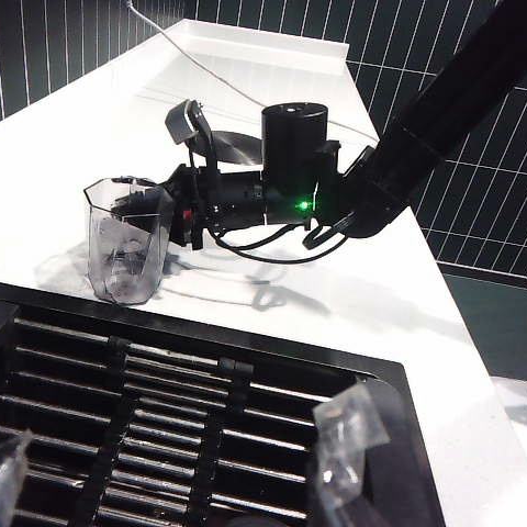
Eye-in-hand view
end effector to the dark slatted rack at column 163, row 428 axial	247 millimeters
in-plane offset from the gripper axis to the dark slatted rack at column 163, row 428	left 33 millimeters; down 257 millimeters
